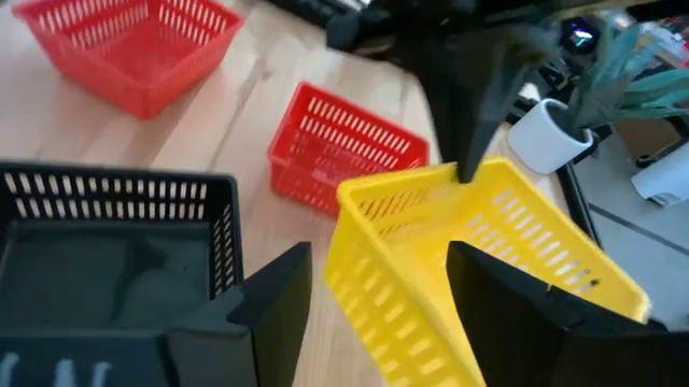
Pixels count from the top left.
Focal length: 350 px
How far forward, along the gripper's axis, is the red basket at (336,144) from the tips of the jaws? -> Approximately 287 mm
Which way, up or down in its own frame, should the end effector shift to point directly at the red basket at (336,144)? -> Down
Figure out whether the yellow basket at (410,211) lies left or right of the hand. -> Right
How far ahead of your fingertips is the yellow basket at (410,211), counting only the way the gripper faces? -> Approximately 76 mm
